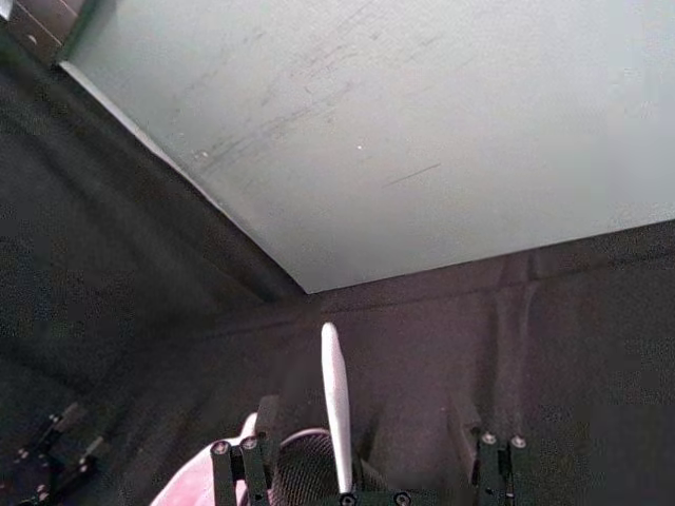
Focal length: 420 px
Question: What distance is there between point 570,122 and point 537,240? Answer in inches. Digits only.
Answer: 9.6

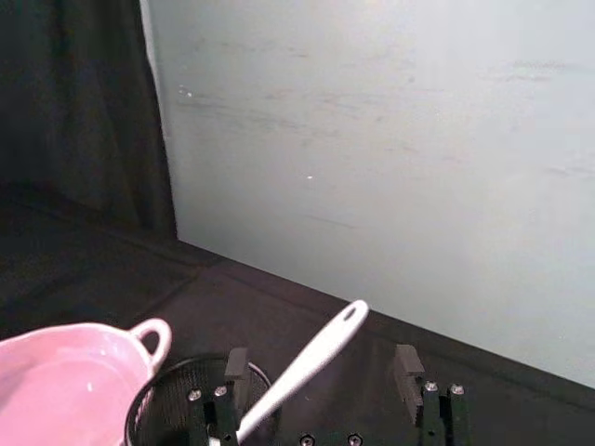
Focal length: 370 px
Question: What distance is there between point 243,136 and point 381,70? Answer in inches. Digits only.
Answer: 13.4

